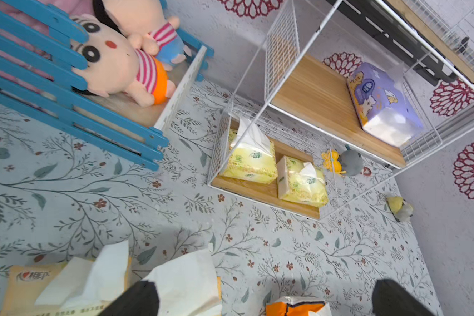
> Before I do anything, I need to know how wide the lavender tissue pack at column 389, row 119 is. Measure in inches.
It measures about 3in.
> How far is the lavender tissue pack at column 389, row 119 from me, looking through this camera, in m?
Estimated at 0.41m.
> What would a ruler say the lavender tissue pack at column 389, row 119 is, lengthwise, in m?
0.16m end to end.
